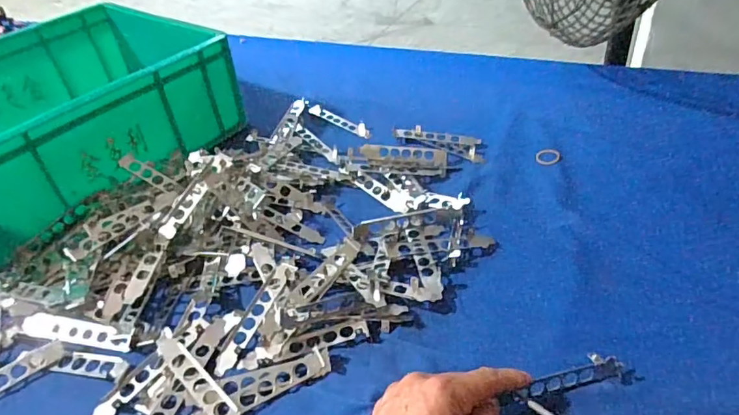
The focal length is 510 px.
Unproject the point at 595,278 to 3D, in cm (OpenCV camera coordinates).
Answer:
(22.1, 6.9, 48.5)

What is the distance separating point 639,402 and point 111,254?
518mm

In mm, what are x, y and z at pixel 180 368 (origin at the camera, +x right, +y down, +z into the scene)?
(-164, 141, 452)

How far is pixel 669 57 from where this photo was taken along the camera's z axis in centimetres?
108.7

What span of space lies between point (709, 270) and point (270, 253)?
0.44m

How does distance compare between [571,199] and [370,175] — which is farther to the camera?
[370,175]

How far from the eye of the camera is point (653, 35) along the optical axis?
1060mm

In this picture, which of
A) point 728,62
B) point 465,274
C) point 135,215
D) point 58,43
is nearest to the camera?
point 465,274

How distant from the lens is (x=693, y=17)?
1.02 metres

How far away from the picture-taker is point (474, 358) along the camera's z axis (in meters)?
0.44

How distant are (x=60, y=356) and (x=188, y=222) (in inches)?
6.81

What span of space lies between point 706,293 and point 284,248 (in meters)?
0.42

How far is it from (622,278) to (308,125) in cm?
48.1

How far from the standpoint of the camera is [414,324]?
0.47 meters

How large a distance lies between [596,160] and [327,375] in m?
0.44

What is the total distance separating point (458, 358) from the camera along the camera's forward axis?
0.44m

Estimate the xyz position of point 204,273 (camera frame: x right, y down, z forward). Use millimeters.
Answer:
(-172, 69, 540)

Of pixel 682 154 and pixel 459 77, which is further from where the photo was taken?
pixel 459 77

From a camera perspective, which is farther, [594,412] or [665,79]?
[665,79]

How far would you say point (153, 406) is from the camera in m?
0.43

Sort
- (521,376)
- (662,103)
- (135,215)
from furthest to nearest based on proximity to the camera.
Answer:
(662,103)
(135,215)
(521,376)

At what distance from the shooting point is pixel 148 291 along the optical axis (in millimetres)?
513

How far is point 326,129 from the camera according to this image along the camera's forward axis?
749 mm
